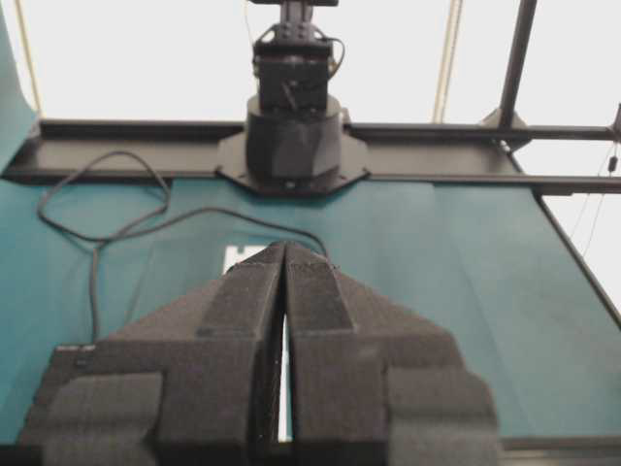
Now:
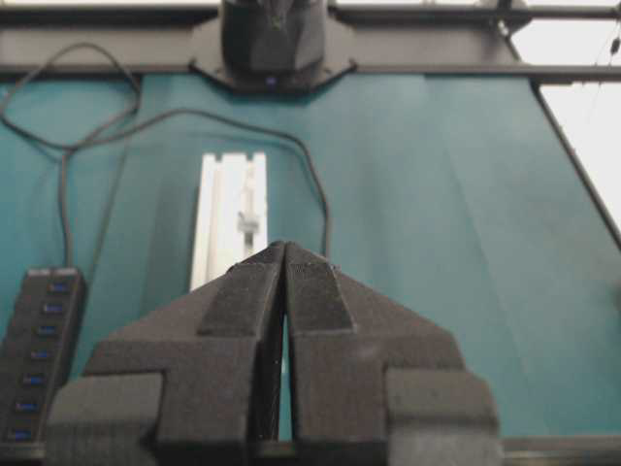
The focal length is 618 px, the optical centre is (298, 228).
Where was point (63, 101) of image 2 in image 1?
[98, 201]
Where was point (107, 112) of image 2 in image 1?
[138, 211]
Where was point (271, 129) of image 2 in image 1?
[290, 227]
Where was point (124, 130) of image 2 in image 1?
[153, 226]
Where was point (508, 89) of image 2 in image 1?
[512, 197]
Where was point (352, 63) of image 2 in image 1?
[366, 171]
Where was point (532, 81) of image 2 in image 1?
[534, 190]
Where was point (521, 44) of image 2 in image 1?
[522, 159]
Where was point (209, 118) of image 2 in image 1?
[232, 217]
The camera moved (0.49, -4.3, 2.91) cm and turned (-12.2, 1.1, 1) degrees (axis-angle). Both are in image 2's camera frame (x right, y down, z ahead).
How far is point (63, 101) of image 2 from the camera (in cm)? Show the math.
Same point in image 1: (98, 201)
Lens distortion: small
With the camera's turn undone = (98, 201) rotated by (12.2, -1.1, -1) degrees = (76, 69)
Parallax in y = 69 − 101 = -32 px
Pixels from centre = 69 − 228 = -159 px
Depth = (focal length × move down − pixels from centre × move ahead) ÷ parallax = (618 × (-4.3) − (-159) × 2.91) ÷ (-32) = (-2657.4 − (-462.69)) ÷ (-32) = -2194.71 ÷ (-32) = 68.6 cm
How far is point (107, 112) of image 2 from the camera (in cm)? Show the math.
Same point in image 1: (138, 211)
Lens distortion: small
With the camera's turn undone = (138, 211) rotated by (12.2, -1.1, -1) degrees = (119, 79)
Parallax in y = 79 − 112 = -33 px
Pixels from centre = 79 − 228 = -149 px
Depth = (focal length × move down − pixels from centre × move ahead) ÷ parallax = (618 × (-4.3) − (-149) × 2.91) ÷ (-33) = (-2657.4 − (-433.59)) ÷ (-33) = -2223.81 ÷ (-33) = 67.4 cm
